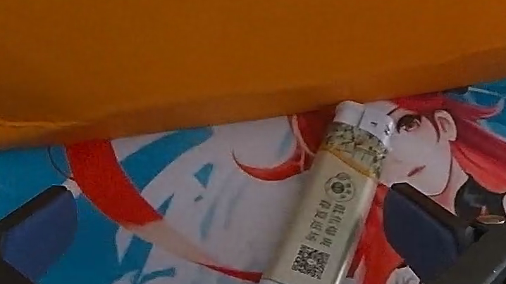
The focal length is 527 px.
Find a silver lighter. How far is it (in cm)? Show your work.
Pixel: (333, 205)
Edges: (304, 188), (367, 215)
Span in the image = √((367 − 304)² + (215 − 188)²) = 69 px
Actual span ≈ 2.2 cm
Depth = focal length × actual span ÷ span in the image = 527 × 2.2 ÷ 69 = 16.8 cm
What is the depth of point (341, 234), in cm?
15.2
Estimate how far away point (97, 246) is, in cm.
15.4
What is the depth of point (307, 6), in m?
0.160
